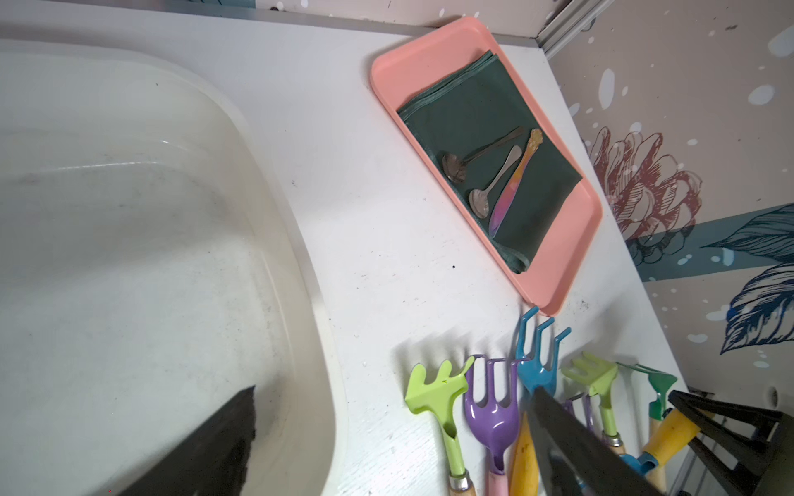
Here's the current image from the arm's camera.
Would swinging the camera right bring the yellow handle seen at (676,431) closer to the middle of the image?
yes

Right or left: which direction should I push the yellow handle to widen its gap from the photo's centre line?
right

